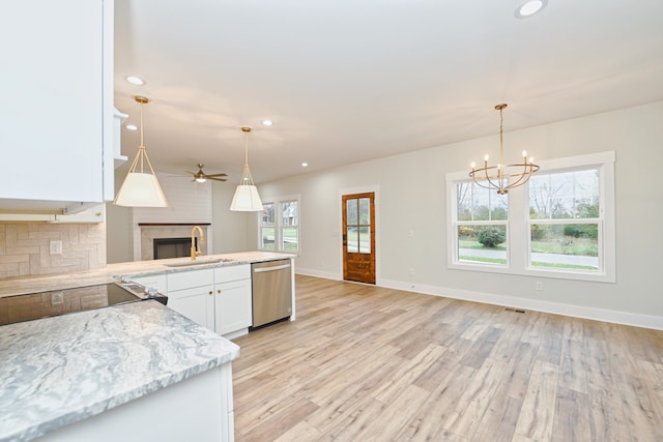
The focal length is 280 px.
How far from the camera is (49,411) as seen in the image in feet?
1.96

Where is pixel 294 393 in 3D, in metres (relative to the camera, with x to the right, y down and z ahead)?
(-0.27, 1.29, 2.09)

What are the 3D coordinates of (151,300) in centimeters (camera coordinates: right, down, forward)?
(-96, 42, 150)

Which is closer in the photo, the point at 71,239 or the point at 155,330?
the point at 155,330

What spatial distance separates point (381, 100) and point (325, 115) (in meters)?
0.70

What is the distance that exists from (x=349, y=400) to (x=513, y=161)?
3862 mm

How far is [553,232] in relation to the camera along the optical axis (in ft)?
12.6

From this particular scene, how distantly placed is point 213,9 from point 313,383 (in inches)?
105

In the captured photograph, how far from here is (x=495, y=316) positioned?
3.69 metres

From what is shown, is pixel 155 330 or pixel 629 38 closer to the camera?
pixel 155 330

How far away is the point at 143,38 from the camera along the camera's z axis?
6.32 ft

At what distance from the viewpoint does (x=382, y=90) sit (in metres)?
2.72

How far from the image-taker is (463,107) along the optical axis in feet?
10.3

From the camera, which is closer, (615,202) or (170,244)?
(615,202)

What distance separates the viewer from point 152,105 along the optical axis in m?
2.93

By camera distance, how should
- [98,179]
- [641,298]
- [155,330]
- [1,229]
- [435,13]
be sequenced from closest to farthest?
[98,179]
[155,330]
[435,13]
[1,229]
[641,298]

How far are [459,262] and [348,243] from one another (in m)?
2.30

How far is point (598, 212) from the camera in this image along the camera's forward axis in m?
3.55

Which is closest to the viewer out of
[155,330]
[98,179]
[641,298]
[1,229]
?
[98,179]

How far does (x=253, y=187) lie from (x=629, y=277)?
4532 millimetres

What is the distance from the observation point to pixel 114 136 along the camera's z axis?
81 cm

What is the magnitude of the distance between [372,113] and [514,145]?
2290 mm

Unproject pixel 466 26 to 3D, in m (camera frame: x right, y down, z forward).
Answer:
(0.91, -1.31, 1.89)
